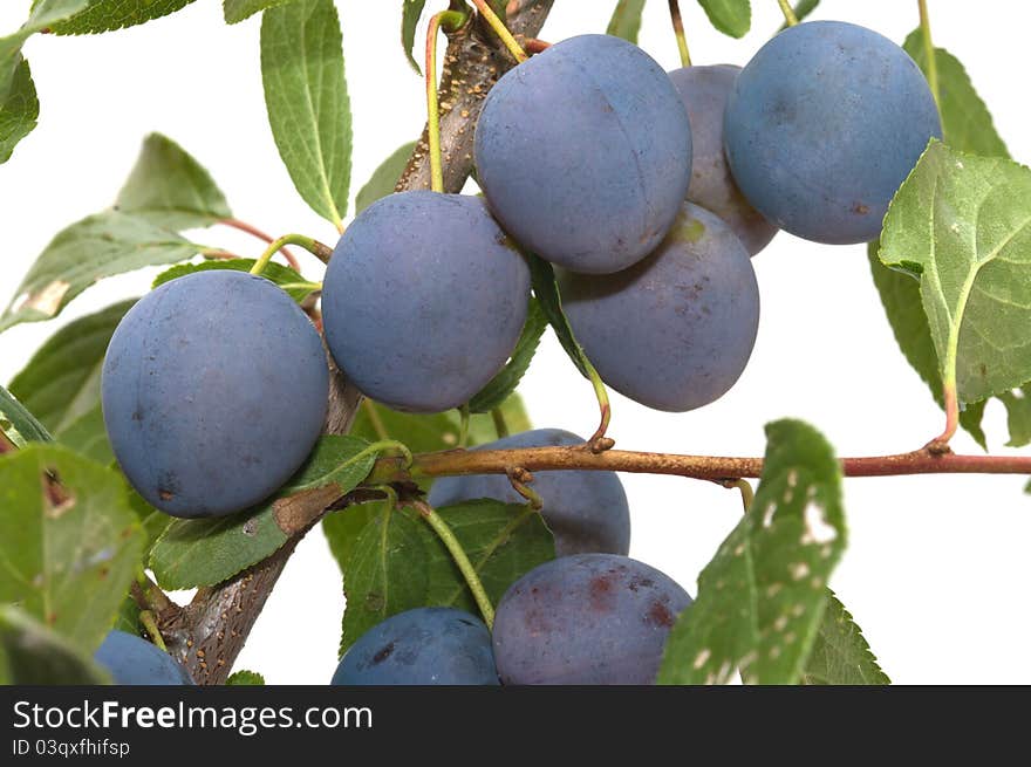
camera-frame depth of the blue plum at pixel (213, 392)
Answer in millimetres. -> The blue plum at pixel (213, 392) lies at roughly 282 millimetres from the camera.
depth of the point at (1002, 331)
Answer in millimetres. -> The point at (1002, 331) lies at roughly 314 millimetres from the camera.
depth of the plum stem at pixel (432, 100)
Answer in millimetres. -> The plum stem at pixel (432, 100) lies at roughly 307 millimetres from the camera.
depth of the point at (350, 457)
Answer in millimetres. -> The point at (350, 457) lies at roughly 304 millimetres from the camera.
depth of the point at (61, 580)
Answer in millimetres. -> The point at (61, 580) lies at roughly 237 millimetres from the camera.
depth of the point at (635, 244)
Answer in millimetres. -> The point at (635, 244) lies at roughly 295 millimetres from the camera.
